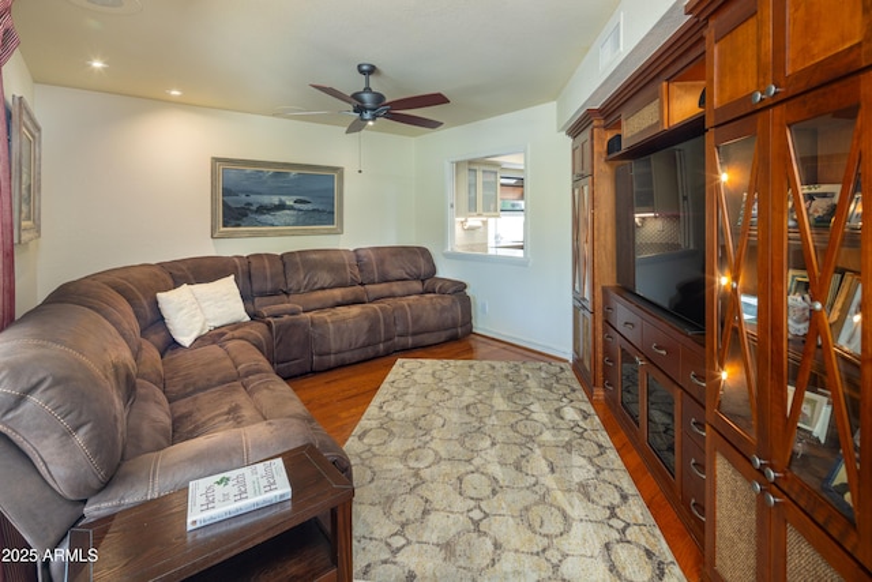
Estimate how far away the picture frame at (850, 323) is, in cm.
95.2
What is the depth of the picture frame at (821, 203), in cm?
103.9
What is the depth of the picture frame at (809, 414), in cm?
107.3
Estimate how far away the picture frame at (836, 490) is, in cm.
99.0
